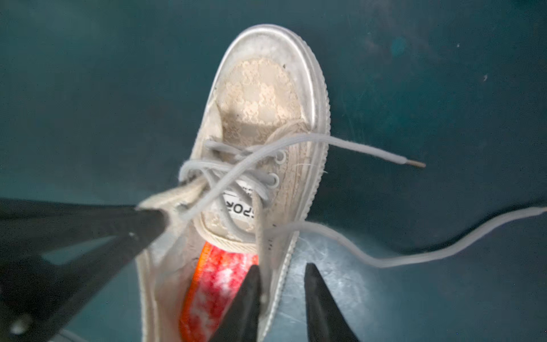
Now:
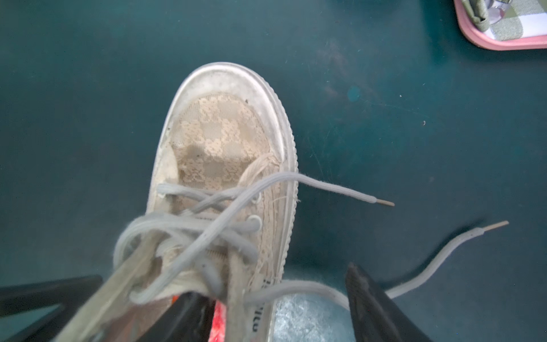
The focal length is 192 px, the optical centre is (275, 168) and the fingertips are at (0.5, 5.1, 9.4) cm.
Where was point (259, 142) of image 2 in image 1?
[292, 108]
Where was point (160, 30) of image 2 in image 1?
out of view
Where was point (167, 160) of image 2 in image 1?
[213, 117]
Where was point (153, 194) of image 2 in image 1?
[198, 143]
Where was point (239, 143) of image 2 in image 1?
[273, 108]
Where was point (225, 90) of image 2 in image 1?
[265, 54]
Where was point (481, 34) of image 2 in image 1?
out of view
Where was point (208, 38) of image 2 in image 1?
out of view
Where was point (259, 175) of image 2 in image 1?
[284, 136]
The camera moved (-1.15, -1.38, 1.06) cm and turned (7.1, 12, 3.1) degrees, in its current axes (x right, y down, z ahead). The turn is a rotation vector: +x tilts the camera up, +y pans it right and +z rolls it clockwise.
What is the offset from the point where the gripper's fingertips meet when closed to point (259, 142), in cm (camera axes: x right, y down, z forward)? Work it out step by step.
Same point in image 1: (292, 108)
Lens distortion: small, but non-square pixels can throw off triangulation
Estimated depth ≈ 13.4 cm
Right of the camera = (x - centre x) · depth / focal length = (259 - 275) · 13.4 / 192 = -1.1 cm
Down from the camera = (y - centre y) · depth / focal length = (142 - 168) · 13.4 / 192 = -1.8 cm
From the fingertips = (right, down, depth) - fingertips = (-1.1, -1.8, 13.4) - (0.5, 5.1, 9.4) = (-1.6, -6.9, 4.0) cm
Would closing now pinch that exact spot? no
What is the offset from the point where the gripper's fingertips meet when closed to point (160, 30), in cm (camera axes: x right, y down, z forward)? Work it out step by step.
Same point in image 1: out of view, so can't triangulate
Estimated depth ≈ 19.5 cm
Right of the camera ≈ -11.7 cm
Down from the camera ≈ -13.1 cm
From the fingertips = (right, down, depth) - fingertips = (-11.7, -13.1, 19.5) - (0.5, 5.1, 9.4) = (-12.2, -18.2, 10.1) cm
Would closing now pinch that exact spot? no
